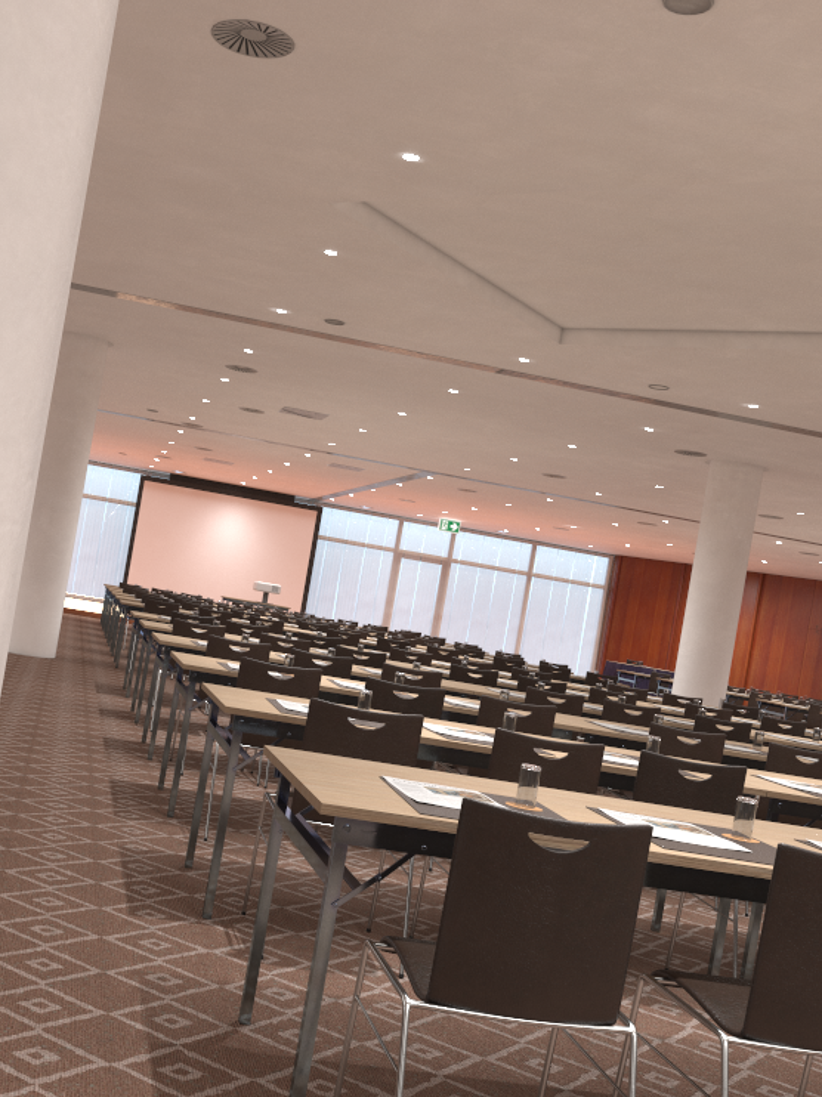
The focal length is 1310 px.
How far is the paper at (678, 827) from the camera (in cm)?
361.9
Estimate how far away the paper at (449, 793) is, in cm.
352.9
